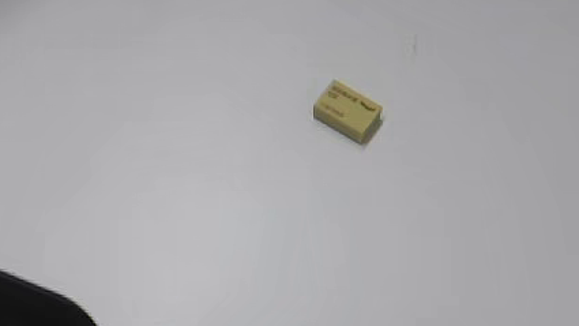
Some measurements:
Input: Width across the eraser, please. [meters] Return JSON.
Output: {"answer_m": 0.024}
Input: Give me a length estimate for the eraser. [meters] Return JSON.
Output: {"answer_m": 0.038}
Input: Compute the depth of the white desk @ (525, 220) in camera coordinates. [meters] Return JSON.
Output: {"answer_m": 0.350}
